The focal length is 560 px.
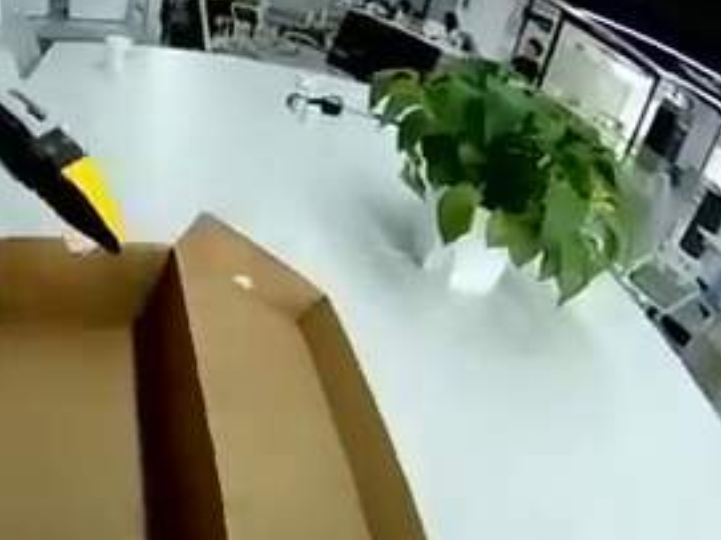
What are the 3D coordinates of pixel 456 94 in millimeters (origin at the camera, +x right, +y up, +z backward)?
(120, 202, -623)

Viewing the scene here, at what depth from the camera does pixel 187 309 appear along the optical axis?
1.241 ft

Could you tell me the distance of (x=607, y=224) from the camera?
2.221 feet

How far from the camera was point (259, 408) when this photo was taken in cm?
35.9

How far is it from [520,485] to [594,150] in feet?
1.298

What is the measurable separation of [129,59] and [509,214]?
1.150 metres

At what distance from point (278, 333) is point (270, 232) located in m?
0.259

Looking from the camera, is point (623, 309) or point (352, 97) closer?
point (623, 309)

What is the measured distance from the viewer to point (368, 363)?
1.814 ft

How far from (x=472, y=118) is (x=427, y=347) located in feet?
0.855

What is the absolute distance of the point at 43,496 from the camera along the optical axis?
0.298m

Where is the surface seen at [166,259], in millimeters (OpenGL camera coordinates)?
(-157, 11, -441)

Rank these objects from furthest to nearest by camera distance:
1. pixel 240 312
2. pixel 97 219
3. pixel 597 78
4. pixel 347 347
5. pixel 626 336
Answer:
pixel 597 78, pixel 626 336, pixel 347 347, pixel 240 312, pixel 97 219

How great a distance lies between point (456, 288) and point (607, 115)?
616.0 centimetres

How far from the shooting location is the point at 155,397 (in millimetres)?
400

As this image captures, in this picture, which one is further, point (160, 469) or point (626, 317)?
point (626, 317)

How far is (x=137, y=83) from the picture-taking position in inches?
45.46

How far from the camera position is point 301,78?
5.187 feet

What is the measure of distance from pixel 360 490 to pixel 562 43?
6743 millimetres

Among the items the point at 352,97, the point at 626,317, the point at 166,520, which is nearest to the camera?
the point at 166,520

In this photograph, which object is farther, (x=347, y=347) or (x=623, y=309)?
(x=623, y=309)

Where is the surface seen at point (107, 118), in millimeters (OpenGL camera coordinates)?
(-425, 290, -910)

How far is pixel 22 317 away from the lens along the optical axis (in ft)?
1.361
